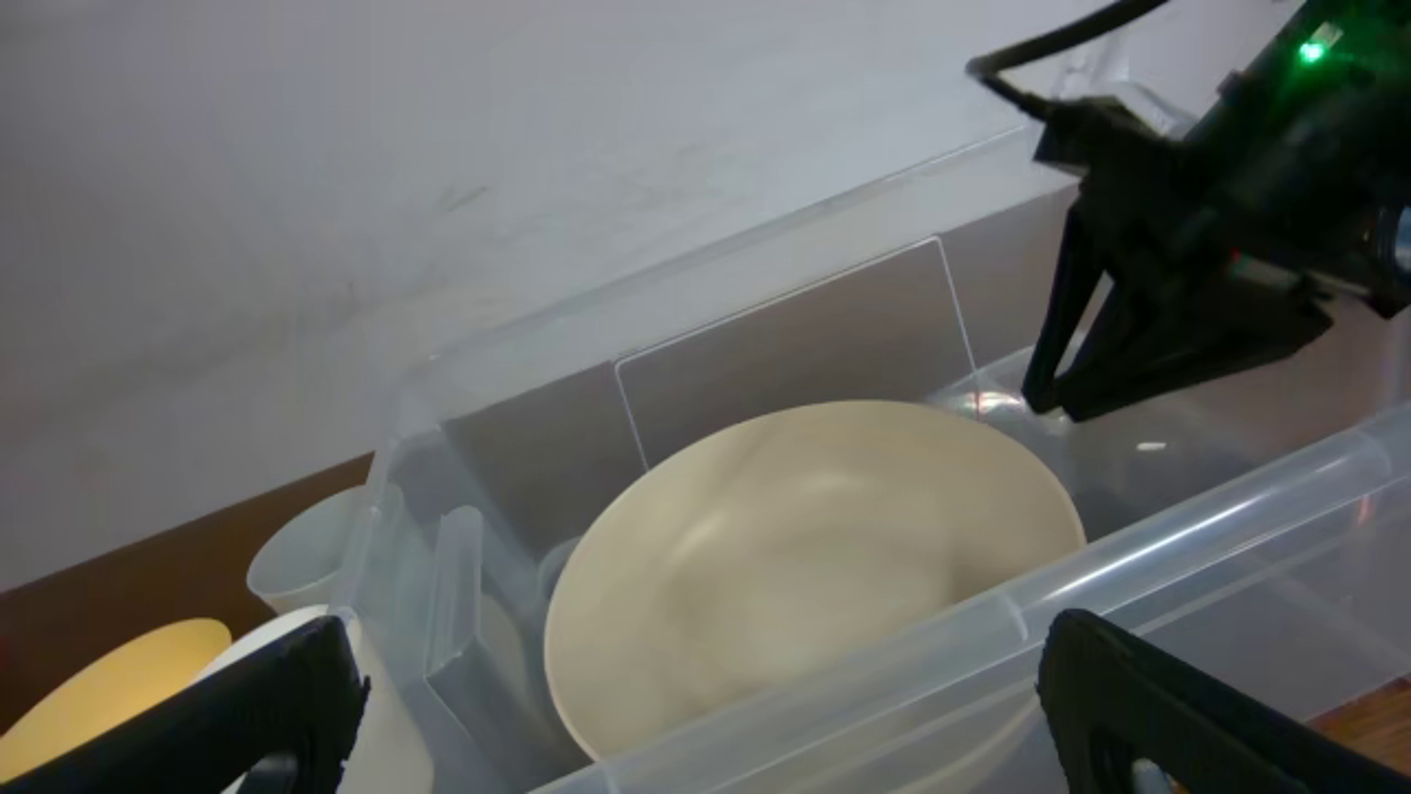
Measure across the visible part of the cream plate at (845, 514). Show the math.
True size ≈ 19.6 cm
Edge pixels: (544, 654), (1008, 439)
Apparent size = √((1008 − 544)² + (654 − 439)²) = 511 px
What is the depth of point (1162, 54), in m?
0.619
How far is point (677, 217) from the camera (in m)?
0.588
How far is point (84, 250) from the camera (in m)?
0.511
